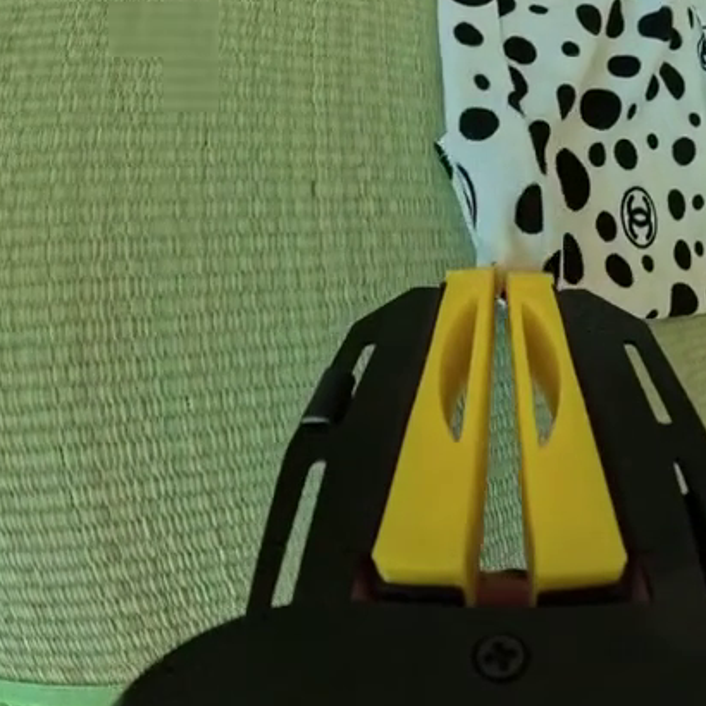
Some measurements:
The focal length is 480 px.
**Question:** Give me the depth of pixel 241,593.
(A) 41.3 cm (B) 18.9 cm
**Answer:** B

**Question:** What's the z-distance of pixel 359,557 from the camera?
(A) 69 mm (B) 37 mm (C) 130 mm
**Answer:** A

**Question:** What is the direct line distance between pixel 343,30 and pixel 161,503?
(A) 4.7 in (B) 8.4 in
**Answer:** B

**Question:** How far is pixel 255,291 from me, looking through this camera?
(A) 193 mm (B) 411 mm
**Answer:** A

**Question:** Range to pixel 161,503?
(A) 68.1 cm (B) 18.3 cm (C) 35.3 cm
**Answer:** B

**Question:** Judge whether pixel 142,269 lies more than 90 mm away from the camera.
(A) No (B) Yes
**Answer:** B

